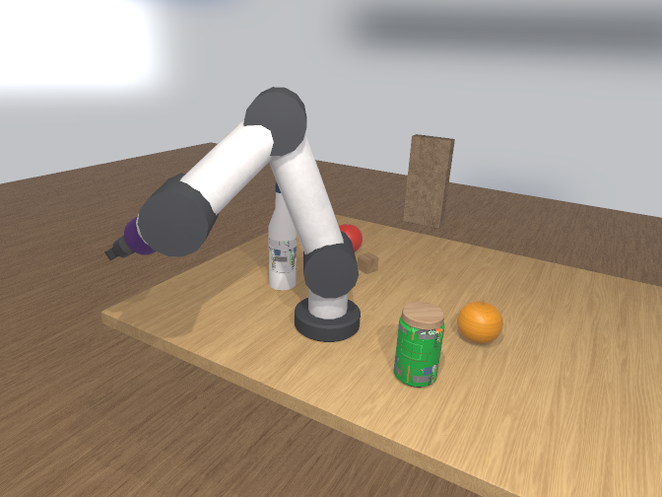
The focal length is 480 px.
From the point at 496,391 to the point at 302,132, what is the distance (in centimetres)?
50.8

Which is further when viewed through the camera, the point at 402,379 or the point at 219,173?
the point at 402,379

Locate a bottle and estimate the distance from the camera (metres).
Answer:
[282, 247], 1.015 metres

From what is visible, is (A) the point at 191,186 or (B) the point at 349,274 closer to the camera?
(A) the point at 191,186

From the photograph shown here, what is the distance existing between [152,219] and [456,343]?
57.1 cm

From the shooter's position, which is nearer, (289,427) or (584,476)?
(584,476)

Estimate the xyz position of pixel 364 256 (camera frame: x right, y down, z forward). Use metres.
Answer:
(0.081, 0.020, 1.153)

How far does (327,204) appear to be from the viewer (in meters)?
0.82

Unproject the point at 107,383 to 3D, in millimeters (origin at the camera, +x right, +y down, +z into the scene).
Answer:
(-935, 563, 2012)

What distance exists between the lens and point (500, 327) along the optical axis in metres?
0.86

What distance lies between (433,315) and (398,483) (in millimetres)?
1109

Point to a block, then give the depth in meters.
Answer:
(367,262), 1.137 meters

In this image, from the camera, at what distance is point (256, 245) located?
1.28 meters

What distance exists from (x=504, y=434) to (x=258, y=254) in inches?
28.88

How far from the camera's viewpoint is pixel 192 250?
67.6 cm

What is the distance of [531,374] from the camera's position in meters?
0.82

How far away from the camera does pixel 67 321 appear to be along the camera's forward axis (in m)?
2.43

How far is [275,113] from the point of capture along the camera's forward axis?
72.4 centimetres

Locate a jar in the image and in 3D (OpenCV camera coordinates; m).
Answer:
(419,344), at (0.133, 0.145, 0.733)

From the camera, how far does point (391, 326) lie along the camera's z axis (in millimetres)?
935
